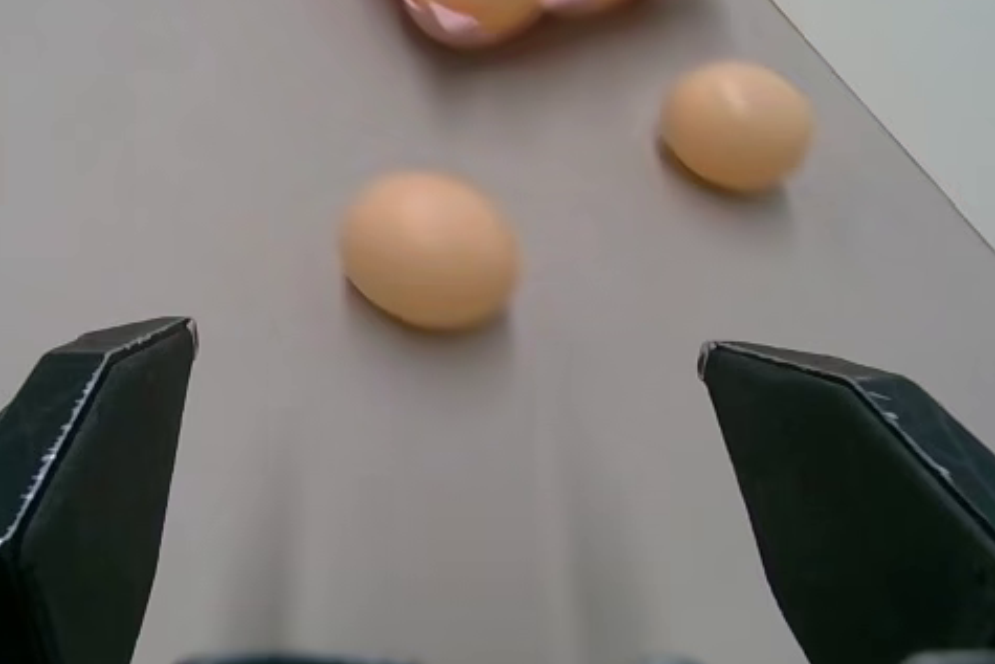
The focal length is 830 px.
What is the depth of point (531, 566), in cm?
20.4
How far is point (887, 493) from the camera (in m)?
0.069
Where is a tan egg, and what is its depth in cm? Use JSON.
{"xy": [740, 122], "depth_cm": 25.6}
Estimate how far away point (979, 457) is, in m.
0.066
